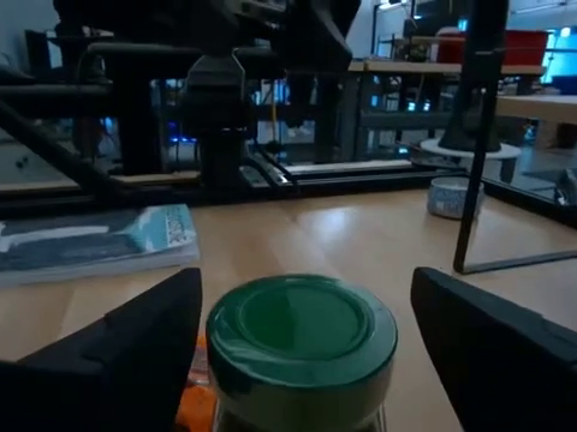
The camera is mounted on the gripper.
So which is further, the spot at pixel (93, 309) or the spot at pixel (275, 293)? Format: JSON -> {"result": "spot at pixel (93, 309)"}
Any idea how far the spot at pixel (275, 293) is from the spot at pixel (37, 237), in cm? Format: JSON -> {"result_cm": 36.8}
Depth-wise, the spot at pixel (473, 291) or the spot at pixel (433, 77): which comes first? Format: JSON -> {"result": "spot at pixel (473, 291)"}
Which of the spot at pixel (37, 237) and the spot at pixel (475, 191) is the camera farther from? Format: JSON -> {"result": "spot at pixel (37, 237)"}
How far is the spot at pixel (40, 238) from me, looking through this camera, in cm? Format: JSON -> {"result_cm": 37.0}
